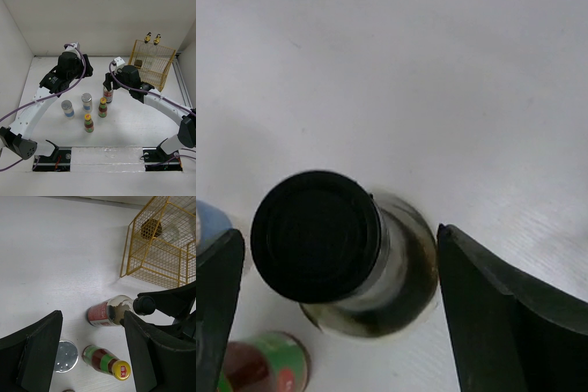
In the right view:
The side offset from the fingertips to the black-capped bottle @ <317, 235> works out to 3 mm to the left.
